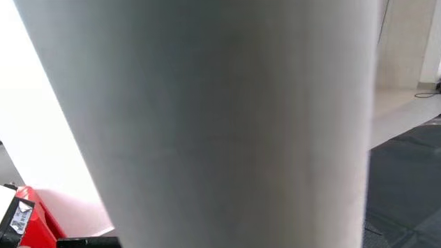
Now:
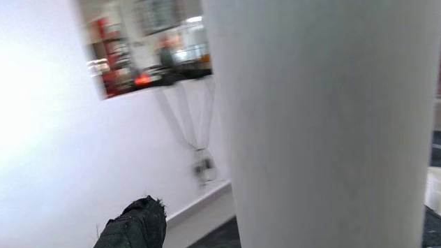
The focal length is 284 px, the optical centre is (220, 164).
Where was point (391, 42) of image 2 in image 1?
out of view
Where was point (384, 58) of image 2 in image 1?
out of view
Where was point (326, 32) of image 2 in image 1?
out of view
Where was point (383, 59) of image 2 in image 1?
out of view
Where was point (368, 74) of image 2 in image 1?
out of view
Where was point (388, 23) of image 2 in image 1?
out of view
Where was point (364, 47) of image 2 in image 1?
out of view
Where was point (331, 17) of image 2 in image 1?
out of view
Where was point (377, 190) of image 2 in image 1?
out of view
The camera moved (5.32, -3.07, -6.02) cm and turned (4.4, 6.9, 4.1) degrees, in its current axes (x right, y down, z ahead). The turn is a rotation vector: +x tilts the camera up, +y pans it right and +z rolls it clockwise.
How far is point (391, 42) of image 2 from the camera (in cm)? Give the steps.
Match in image 1: out of view, so can't triangulate
Depth by eye ≈ 6.4 cm
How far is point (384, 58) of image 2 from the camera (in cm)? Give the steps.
Match in image 1: out of view, so can't triangulate
Depth by eye ≈ 6.3 cm
